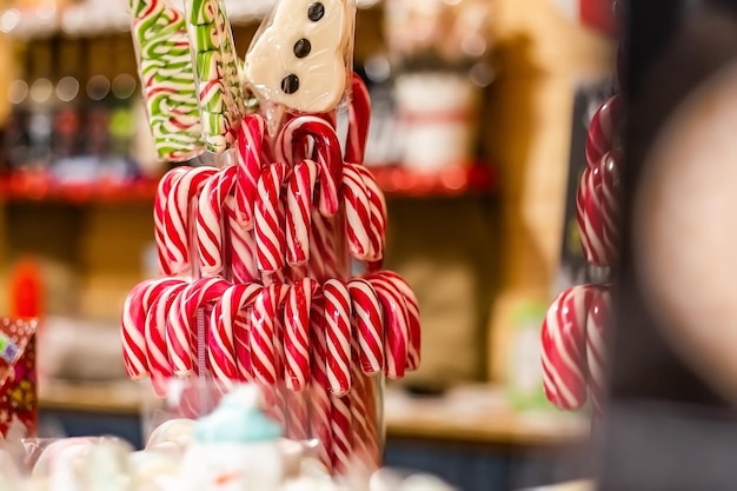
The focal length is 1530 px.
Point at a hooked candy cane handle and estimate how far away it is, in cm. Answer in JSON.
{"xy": [566, 347], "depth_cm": 74.9}
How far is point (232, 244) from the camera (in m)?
0.858
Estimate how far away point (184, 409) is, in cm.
68.9
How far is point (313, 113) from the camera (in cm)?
85.1
